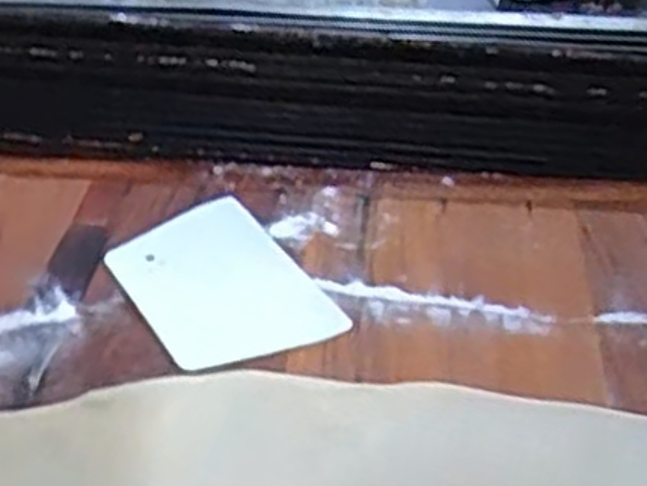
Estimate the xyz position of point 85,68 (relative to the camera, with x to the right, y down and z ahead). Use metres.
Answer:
(-0.165, -0.121, 0.707)

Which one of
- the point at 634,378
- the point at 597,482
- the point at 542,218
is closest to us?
the point at 597,482

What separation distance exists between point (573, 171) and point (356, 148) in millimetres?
153

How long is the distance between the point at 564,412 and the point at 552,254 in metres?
0.136

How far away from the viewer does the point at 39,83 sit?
0.721 metres

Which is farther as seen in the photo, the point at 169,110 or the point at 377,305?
the point at 169,110

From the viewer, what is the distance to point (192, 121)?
0.722 m

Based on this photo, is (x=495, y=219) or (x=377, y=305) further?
(x=495, y=219)

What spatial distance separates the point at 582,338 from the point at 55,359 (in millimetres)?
288

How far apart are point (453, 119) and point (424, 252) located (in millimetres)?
116

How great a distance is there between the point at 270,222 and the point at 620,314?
0.224 metres

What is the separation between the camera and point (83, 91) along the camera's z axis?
719 millimetres

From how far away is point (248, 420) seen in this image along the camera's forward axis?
19.99 inches

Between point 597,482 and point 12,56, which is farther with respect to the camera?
point 12,56

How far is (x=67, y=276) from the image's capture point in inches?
24.11

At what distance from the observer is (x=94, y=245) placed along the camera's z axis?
635mm

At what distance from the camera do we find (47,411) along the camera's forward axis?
512 mm

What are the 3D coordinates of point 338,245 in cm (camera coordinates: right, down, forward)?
(1.0, 0.1, 63.4)

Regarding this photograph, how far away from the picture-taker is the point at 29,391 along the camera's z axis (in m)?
0.534

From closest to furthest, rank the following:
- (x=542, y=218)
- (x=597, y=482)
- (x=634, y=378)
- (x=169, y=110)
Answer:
(x=597, y=482)
(x=634, y=378)
(x=542, y=218)
(x=169, y=110)

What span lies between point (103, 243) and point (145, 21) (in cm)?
16.0

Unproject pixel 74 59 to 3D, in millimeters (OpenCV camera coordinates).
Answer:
(-173, -128, 712)

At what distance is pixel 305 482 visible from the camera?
48.2 cm
